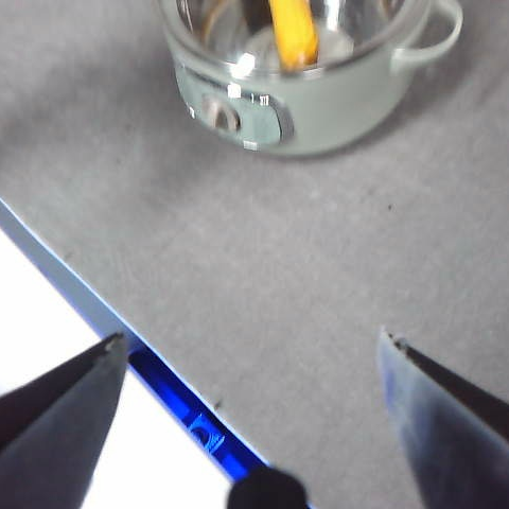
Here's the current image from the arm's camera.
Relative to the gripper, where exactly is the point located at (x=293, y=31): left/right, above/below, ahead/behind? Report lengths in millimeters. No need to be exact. Should be 31 millimetres to the right, 103 millimetres up and 369 millimetres forward.
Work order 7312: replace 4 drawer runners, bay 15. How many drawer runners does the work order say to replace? 4 drawer runners
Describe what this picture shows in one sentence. A pale green electric pot with a yellow object in it sits on a grey surface, with the gripper's dark fingers at the lower edges of the view.
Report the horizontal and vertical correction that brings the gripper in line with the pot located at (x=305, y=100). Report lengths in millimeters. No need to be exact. That's 38 millimetres to the right and 47 millimetres up.
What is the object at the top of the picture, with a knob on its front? an electric cooking pot
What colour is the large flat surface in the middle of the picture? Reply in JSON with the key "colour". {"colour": "grey"}
